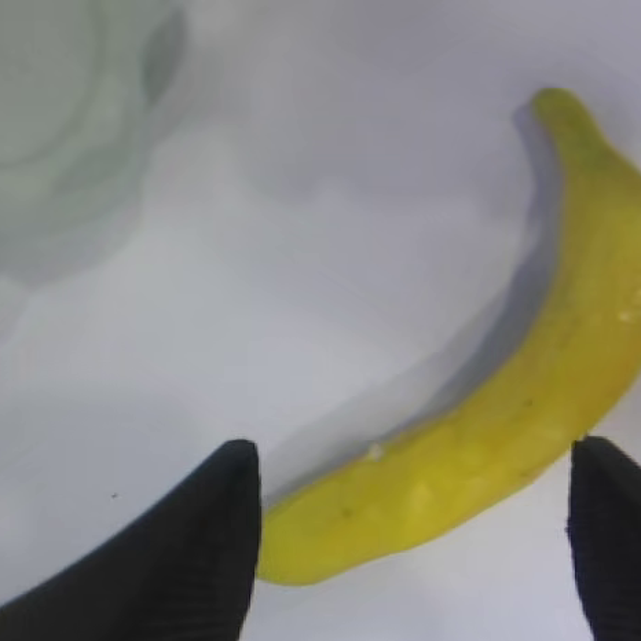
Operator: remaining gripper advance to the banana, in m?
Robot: Roughly 0.079 meters
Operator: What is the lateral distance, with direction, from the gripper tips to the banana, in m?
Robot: Right 0.011 meters
